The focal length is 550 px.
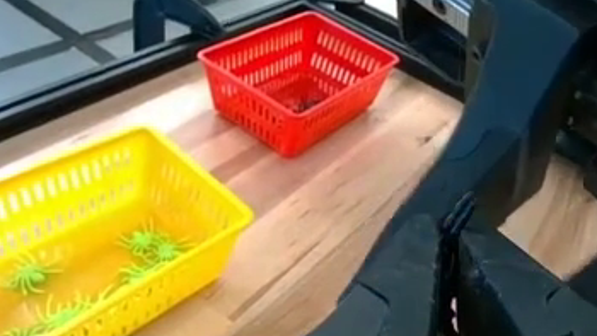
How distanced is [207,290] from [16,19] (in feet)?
7.174

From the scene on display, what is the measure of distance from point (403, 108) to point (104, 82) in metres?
0.275

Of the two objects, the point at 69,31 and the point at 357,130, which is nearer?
the point at 357,130

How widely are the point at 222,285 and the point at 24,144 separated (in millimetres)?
195

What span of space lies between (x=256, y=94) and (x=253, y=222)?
103 millimetres

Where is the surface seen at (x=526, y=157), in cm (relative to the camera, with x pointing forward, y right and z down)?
(12.4, 5.4, -0.2)

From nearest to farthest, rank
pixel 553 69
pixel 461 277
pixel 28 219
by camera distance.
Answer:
pixel 461 277 → pixel 553 69 → pixel 28 219

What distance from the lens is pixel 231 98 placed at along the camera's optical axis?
0.478m

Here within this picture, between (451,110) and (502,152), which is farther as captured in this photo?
(451,110)

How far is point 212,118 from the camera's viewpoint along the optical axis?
504 millimetres

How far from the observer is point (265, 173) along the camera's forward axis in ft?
1.509

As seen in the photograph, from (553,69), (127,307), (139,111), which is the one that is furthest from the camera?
(139,111)

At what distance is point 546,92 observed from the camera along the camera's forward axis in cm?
11.5

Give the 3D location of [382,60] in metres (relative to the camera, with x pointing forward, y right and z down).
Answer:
(0.523, 0.082, -0.103)

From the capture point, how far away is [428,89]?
0.592m

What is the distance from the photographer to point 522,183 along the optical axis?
0.429 feet

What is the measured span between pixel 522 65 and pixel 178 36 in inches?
20.14

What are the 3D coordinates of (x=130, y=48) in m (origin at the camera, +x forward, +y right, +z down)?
(2.181, -0.611, -0.448)

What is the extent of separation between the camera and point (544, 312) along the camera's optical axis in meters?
0.064

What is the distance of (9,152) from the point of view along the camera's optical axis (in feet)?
1.450

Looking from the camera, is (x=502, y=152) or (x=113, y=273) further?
(x=113, y=273)

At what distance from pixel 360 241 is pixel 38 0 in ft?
7.610

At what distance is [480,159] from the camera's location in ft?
0.376
